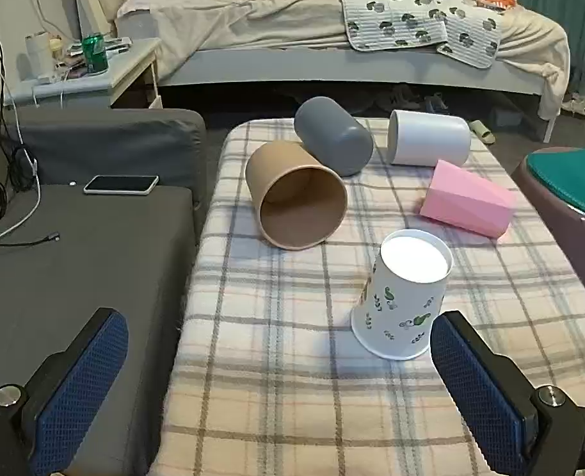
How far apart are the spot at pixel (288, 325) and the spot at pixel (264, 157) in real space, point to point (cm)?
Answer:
around 16.4 cm
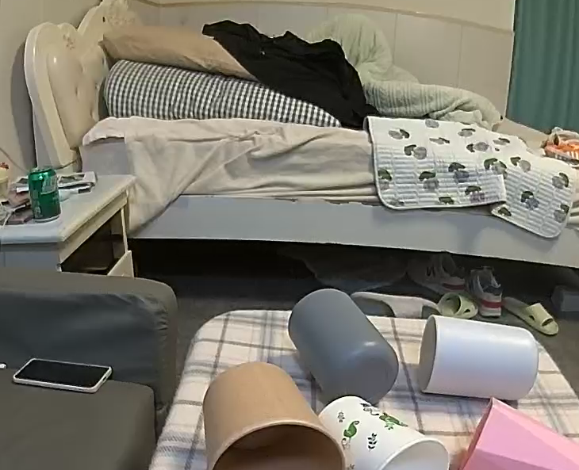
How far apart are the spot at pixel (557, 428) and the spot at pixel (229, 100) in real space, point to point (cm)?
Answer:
around 141.8 cm
